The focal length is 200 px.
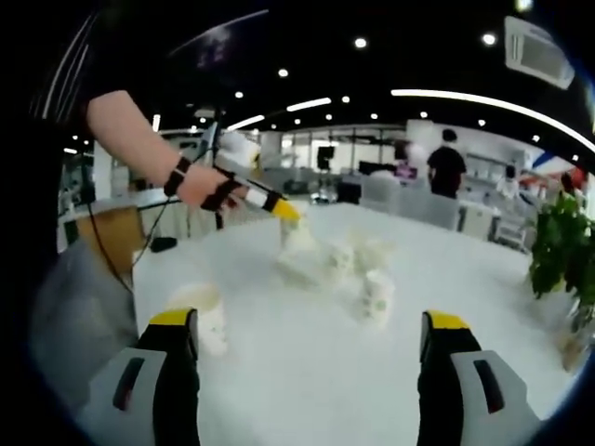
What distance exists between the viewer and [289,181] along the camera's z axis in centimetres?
586.8

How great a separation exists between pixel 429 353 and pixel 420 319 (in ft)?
1.01

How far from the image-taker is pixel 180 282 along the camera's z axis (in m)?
0.37

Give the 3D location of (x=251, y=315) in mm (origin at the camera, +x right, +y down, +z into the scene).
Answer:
(-98, 156, 312)

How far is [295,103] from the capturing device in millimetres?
4384

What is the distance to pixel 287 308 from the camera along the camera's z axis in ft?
1.12

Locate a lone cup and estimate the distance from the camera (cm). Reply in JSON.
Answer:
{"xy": [206, 316], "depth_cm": 19.1}

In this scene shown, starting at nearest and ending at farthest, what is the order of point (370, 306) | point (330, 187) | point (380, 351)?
point (380, 351) → point (370, 306) → point (330, 187)

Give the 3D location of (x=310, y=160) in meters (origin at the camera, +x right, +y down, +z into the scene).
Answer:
(0.078, -2.104, 6.023)

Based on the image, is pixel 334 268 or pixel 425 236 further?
pixel 425 236

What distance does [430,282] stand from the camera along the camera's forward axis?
41.8 centimetres

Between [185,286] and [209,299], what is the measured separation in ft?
0.13

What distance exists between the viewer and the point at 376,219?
96.1cm

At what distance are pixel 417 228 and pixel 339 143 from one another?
5.46 m

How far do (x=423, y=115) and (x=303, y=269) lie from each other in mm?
5196

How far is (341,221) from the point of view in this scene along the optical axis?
0.90m

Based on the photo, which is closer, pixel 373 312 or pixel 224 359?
pixel 224 359

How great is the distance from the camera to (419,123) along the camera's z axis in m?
3.99
